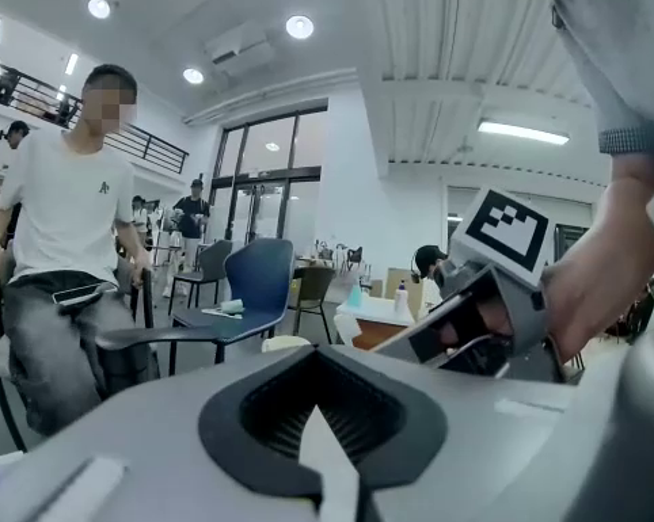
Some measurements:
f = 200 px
I'm trying to figure out if pixel column 369, row 312 or pixel column 334, row 195 is closer to the camera. Which?
pixel column 369, row 312
Find the depth of pixel column 301, row 229.
4.27 meters
Judging from the image, how far is pixel column 369, row 312 from pixel column 172, row 288?
1.81 meters
what is distance of pixel column 263, row 195 to the camera
4.55 meters
I want to know how far pixel column 172, row 288 is from the camera.
1.68 meters
Is pixel column 266, row 190 more distant from the camera than 9 meters? Reply YES or NO.
NO
For this image, determine the depth of pixel column 383, row 163.
3.03 meters
